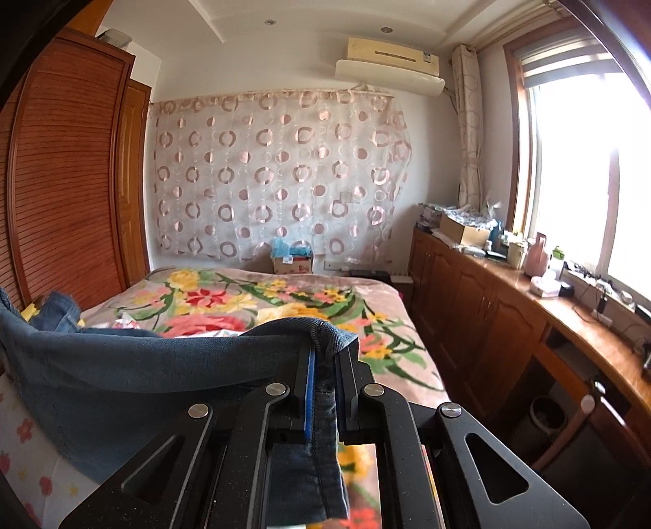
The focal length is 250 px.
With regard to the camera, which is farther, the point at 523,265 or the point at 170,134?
the point at 170,134

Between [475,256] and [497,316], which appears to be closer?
[497,316]

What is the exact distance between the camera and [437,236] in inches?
66.11

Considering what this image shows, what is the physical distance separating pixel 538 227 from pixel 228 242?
2369 millimetres

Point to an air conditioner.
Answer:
(391, 61)

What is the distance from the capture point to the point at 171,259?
6.921 feet

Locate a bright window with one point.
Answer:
(578, 171)

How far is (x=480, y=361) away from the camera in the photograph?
1118 millimetres

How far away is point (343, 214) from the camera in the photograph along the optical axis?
6.630ft

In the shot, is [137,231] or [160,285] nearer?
[160,285]

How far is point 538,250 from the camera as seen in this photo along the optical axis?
95.8 centimetres

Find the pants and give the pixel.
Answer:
[143, 366]

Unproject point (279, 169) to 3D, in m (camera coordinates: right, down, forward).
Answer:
(-0.344, -0.893, 1.891)

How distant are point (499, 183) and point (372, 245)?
1.173 m

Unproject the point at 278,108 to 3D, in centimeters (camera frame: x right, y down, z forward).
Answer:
(-35.3, -139.2, 170.3)

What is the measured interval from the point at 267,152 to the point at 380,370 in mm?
1798

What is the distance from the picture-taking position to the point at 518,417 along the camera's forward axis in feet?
2.929

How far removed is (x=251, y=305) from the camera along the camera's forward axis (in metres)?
1.136

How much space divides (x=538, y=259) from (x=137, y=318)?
1925 mm

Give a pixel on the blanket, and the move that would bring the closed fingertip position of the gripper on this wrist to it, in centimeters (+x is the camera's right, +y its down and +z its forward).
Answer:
(252, 297), offset (-33.8, 4.5, 107.3)

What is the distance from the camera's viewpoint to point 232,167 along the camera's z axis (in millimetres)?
1858
